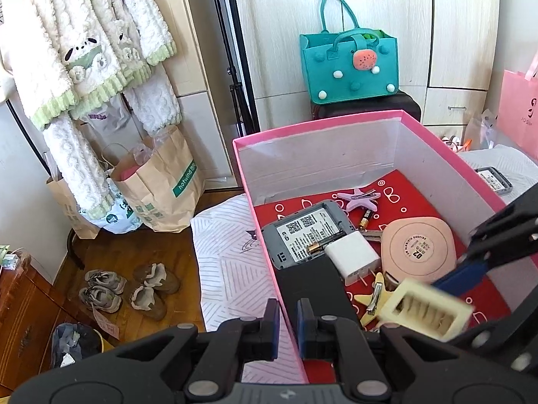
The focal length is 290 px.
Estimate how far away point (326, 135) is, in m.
0.305
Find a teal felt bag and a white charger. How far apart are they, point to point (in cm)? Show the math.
Teal felt bag: pixel (350, 65), depth ≈ 72.6 cm
White charger: pixel (352, 255), depth ≈ 27.6 cm
Offset across the image ≈ 55.4 cm
Depth offset = 72.6 − 27.6 = 45.0 cm
Distance = √(offset across the image² + depth offset²) = √(55.4² + 45.0²) = 71.4 cm
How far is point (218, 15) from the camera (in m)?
0.868
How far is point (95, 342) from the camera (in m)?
0.678
